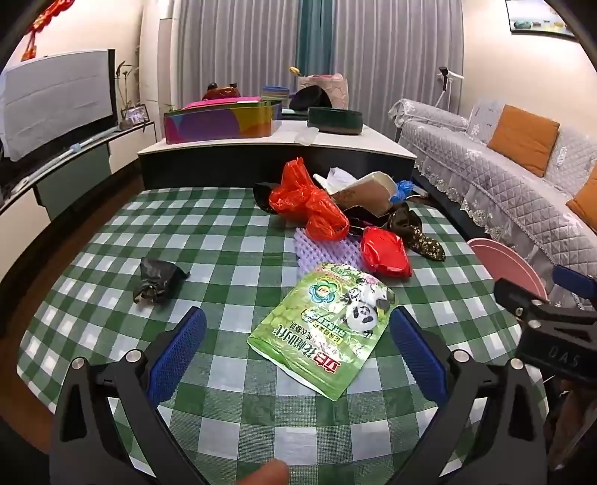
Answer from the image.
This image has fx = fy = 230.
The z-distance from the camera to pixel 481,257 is 42.6 centimetres.
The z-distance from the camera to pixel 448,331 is 20.3 centimetres.
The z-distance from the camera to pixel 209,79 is 170.6 centimetres.
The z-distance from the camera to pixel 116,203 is 113.8 centimetres.
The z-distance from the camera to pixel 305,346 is 18.3 centimetres.
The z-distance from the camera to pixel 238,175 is 43.2 centimetres.
